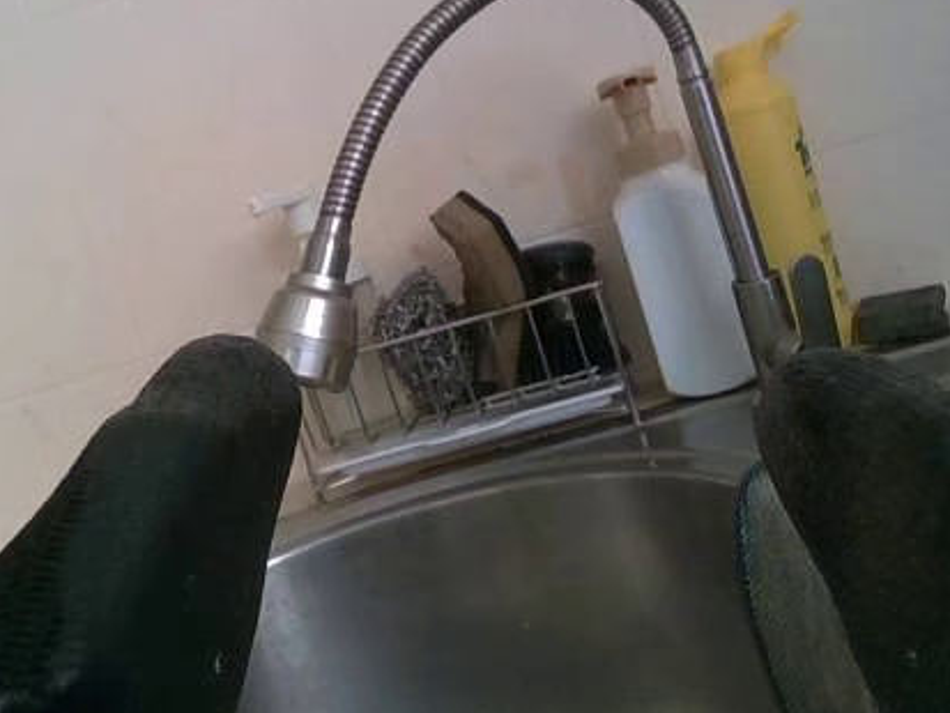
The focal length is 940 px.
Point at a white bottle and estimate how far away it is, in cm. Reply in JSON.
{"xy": [665, 217], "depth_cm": 51.9}
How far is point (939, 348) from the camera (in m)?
0.503
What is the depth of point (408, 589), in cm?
51.0
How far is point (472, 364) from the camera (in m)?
0.547
